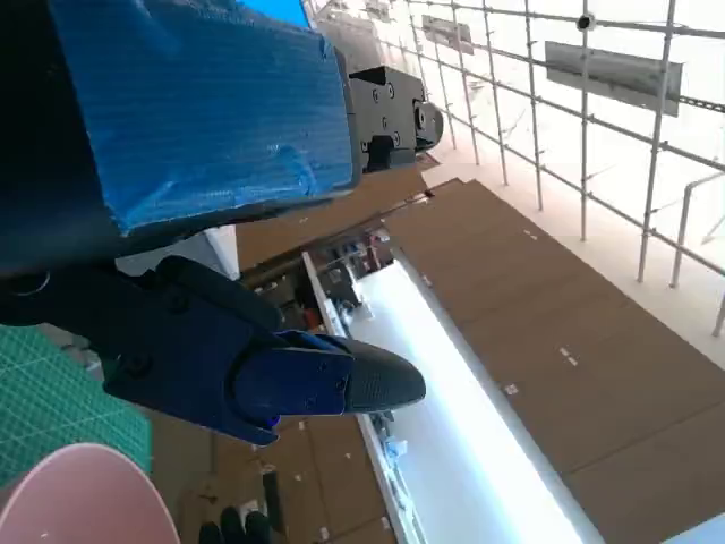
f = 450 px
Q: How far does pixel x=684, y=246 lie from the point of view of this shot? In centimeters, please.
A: 283.8 centimeters.
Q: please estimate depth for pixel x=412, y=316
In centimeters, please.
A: 307.3 centimeters.
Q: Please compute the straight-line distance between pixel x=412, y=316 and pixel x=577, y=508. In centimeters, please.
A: 155.3 centimeters.
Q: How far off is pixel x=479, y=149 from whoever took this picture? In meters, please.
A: 4.822 meters.
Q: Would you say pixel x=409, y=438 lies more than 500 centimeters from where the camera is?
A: No.
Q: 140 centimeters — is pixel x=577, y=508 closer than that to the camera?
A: No.
